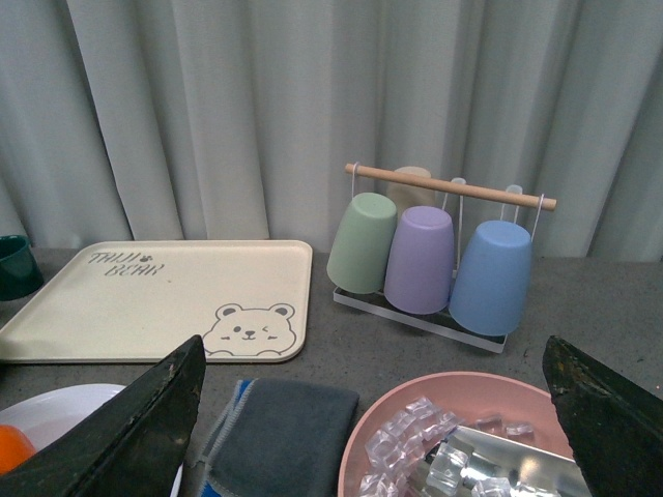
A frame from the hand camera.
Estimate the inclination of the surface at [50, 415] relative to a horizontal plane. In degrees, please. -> 29 deg
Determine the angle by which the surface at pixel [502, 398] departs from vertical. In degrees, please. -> 11 deg
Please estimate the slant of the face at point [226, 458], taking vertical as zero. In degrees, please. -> 88 deg
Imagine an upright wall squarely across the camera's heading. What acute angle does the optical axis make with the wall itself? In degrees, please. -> 61 deg
